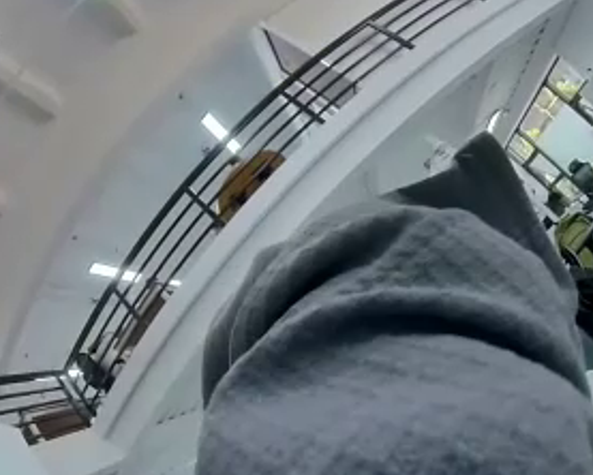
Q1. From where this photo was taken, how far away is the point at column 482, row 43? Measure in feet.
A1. 9.6

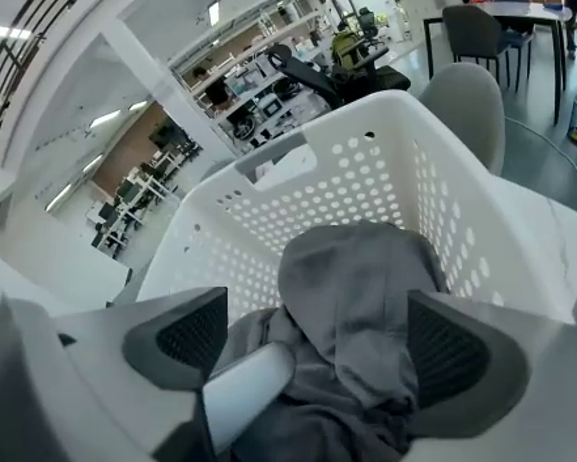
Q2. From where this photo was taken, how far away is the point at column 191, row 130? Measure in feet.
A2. 6.7

